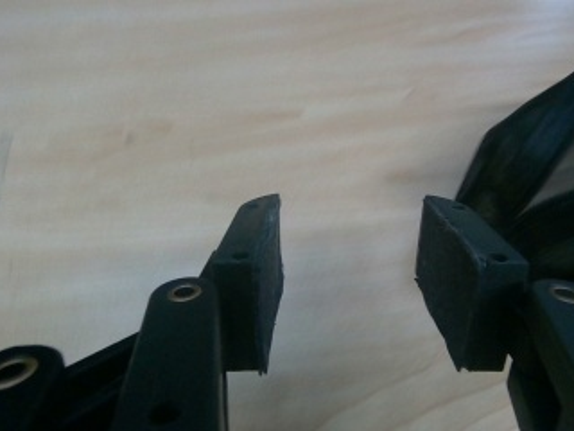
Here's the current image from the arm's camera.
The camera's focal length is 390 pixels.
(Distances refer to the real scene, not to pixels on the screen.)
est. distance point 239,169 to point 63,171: 88 mm
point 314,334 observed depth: 157 mm
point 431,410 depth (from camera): 141 mm
